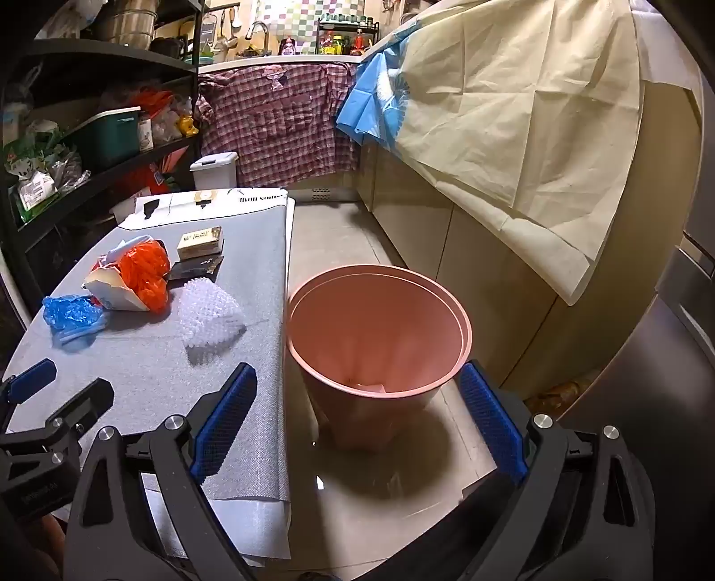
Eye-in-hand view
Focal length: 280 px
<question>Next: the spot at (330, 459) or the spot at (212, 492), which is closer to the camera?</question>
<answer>spot at (212, 492)</answer>
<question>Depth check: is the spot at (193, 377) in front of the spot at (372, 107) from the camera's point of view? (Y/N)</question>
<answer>Y</answer>
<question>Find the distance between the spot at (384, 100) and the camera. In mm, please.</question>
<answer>640</answer>
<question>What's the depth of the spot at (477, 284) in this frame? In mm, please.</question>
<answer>456</answer>
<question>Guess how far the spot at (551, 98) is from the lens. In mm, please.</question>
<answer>178</answer>
